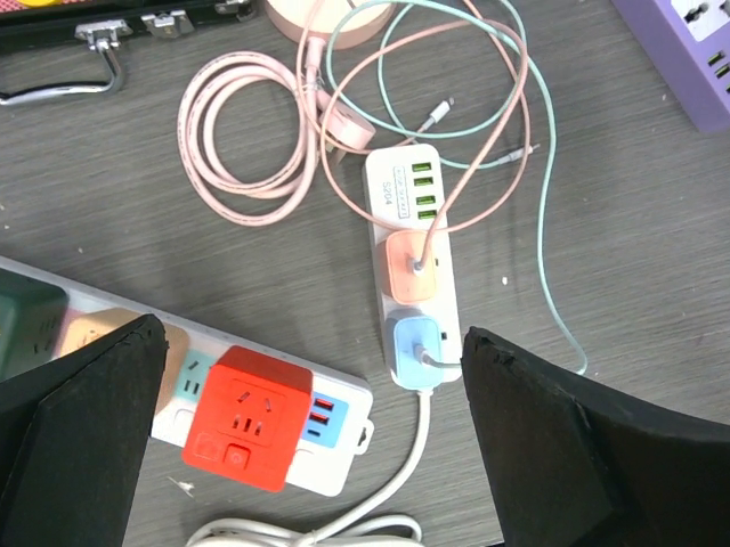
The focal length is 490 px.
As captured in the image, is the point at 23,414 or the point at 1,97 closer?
the point at 23,414

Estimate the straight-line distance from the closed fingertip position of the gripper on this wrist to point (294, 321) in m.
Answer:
0.21

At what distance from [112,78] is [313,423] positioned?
271mm

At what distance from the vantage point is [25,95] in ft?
1.05

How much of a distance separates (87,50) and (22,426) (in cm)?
34.8

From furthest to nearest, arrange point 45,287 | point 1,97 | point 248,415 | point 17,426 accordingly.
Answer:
point 1,97, point 45,287, point 248,415, point 17,426

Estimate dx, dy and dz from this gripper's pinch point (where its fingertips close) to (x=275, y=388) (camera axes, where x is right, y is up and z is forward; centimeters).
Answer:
(-3.4, -4.4, 11.7)

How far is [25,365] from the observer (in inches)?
10.79

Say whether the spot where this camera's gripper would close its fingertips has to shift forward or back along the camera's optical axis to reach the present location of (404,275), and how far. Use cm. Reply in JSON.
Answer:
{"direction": "forward", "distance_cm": 13.6}

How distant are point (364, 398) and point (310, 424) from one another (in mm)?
40

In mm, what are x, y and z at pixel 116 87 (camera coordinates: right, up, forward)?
(-172, 129, 327)

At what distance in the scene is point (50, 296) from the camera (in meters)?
0.29

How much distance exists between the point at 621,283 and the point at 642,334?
0.136 feet

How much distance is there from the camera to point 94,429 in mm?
96

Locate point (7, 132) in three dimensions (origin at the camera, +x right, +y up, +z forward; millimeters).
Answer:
(-256, 101, 330)

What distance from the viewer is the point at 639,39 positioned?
364 mm

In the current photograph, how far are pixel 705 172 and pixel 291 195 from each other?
0.984 ft

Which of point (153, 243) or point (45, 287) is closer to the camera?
point (45, 287)

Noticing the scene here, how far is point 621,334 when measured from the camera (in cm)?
37.4

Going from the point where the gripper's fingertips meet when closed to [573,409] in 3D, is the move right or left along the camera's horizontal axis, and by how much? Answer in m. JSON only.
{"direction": "right", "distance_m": 0.051}

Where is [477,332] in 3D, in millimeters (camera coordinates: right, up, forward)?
(31, -17, 141)

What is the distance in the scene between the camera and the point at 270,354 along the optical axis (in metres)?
0.33

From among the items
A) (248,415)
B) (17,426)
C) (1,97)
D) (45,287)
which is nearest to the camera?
(17,426)

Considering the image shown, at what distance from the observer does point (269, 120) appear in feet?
1.13

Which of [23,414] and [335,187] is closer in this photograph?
[23,414]

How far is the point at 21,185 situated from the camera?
0.33 m

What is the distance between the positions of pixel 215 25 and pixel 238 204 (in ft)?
0.42
